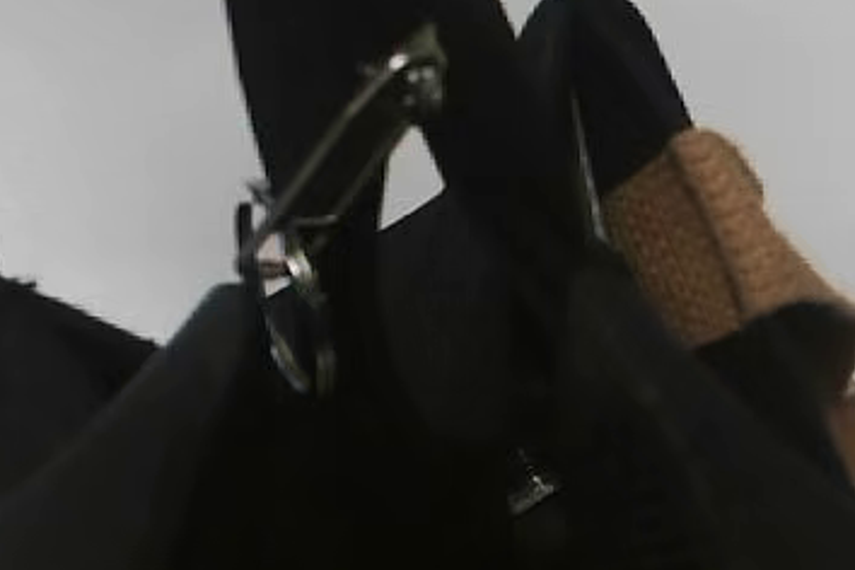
(1) For a straight-on approach to the bag at column 614, row 549, what lateral and vertical repositioning does the gripper need first in inches? Format: JSON Count right and down as positive.
Solution: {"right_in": 0.6, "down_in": 0.0}
